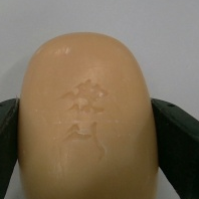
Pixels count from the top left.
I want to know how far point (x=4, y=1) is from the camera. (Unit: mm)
about 152 mm

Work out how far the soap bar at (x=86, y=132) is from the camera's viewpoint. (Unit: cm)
about 7.6 cm

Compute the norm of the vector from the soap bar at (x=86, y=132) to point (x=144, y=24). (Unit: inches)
about 4.3 in

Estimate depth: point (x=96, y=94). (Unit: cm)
about 8.1 cm

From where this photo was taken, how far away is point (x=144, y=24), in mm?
about 160 mm

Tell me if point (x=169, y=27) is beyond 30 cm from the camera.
no

